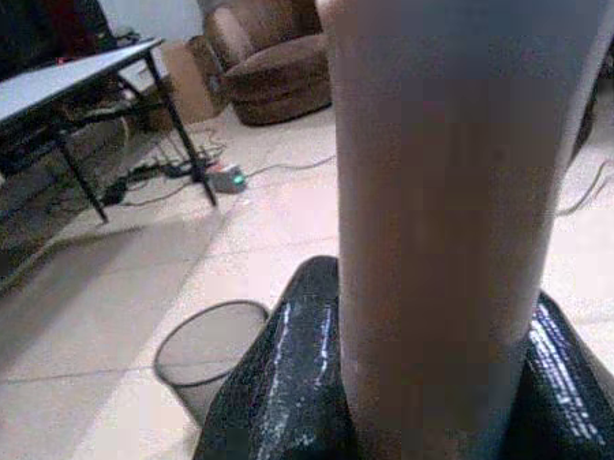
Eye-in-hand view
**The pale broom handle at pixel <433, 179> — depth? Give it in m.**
The camera is 0.054 metres from the pale broom handle at pixel <433, 179>.

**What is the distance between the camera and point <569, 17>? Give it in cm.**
About 4.5 centimetres from the camera.

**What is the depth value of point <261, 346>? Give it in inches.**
Point <261, 346> sits about 2.9 inches away.

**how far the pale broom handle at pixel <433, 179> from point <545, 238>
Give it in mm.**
~13 millimetres

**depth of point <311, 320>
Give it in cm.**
It's about 6.7 centimetres away.

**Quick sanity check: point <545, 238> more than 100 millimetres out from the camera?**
no

